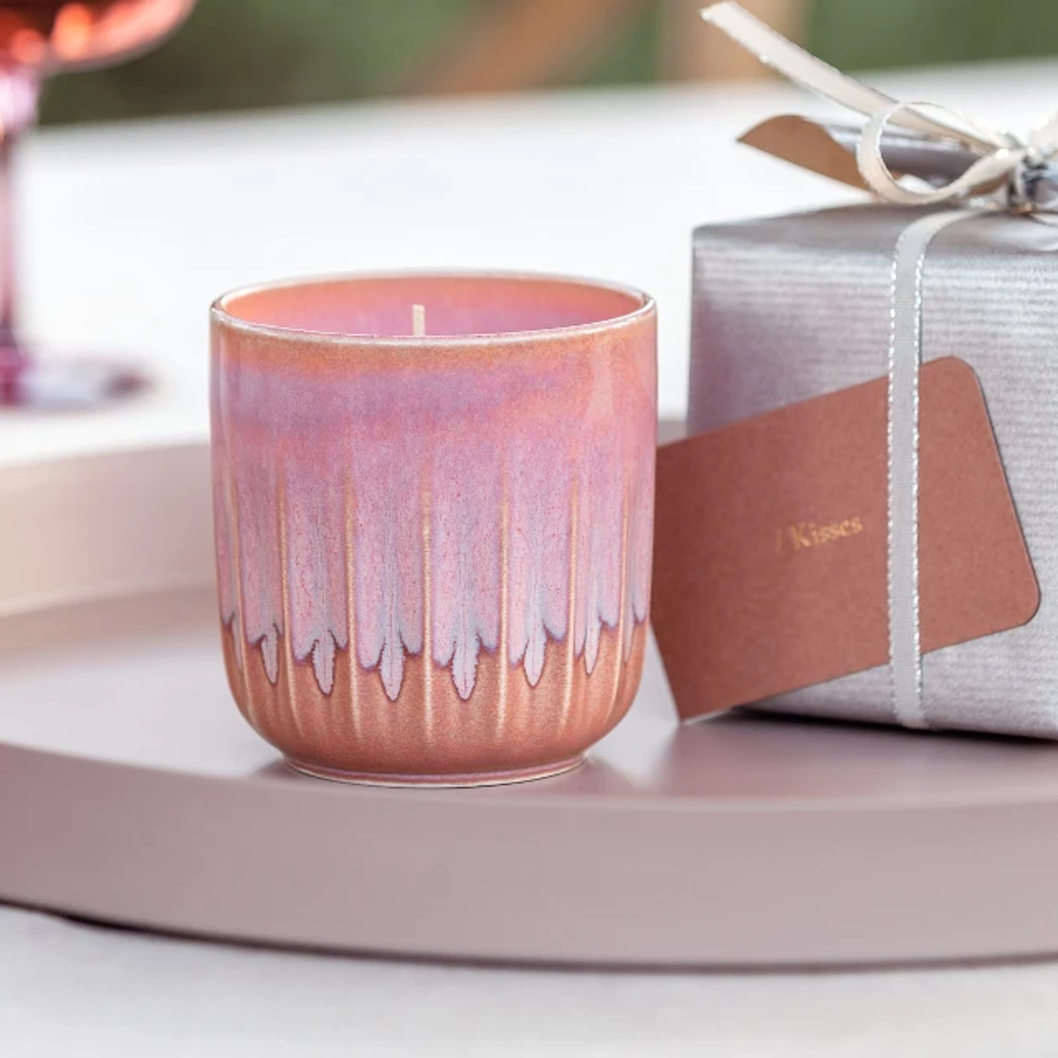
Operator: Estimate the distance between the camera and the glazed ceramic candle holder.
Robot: It's 74.7 cm away.
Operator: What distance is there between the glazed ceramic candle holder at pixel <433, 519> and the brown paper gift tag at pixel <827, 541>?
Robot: Around 10.5 cm, point to point.
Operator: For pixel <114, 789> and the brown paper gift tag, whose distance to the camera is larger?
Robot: Looks like the brown paper gift tag.
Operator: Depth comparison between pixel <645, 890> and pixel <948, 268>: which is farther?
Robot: The farther one is pixel <948, 268>.
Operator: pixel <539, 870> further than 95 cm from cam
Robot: No.
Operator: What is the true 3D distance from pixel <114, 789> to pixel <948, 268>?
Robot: Somewhere around 19.7 cm.
